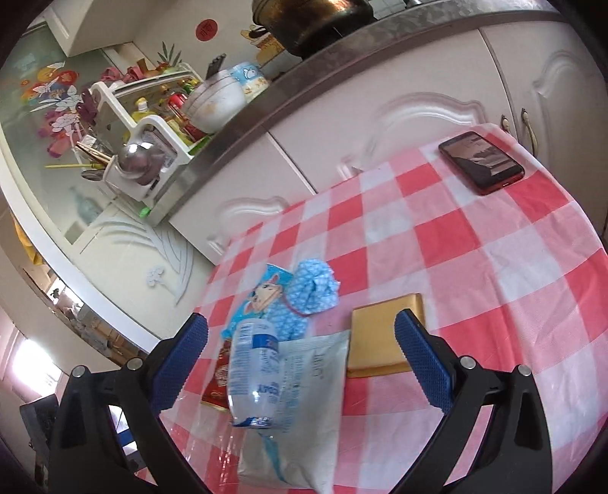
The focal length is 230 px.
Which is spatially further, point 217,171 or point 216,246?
point 216,246

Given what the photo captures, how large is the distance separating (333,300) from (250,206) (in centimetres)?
33.4

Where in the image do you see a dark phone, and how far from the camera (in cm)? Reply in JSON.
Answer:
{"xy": [480, 162], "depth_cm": 19.2}

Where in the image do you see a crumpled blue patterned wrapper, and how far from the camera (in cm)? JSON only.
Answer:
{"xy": [312, 288], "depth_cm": 19.2}

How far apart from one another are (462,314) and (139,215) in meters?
0.708

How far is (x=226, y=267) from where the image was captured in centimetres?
46.0

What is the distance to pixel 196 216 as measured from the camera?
0.538 meters

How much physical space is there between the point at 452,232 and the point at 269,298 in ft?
0.662

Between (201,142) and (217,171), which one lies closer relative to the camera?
(201,142)

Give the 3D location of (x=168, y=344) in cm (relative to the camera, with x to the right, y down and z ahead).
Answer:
(-5.3, 3.9, 7.7)

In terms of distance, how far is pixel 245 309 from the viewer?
276 mm

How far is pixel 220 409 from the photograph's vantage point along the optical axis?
0.579 feet

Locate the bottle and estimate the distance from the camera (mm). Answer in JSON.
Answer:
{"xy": [254, 372], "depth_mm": 155}

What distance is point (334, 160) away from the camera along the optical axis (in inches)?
14.73

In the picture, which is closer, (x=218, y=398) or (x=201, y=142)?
(x=218, y=398)

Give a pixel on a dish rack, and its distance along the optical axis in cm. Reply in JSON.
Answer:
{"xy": [144, 125], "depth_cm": 37.0}

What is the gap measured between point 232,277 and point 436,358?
1.249 ft

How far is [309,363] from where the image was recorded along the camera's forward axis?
0.172m

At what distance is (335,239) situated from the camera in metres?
0.289

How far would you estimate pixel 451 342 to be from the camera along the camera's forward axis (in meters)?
0.123

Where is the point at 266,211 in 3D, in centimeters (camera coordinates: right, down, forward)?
(-7.1, -7.7, 48.4)
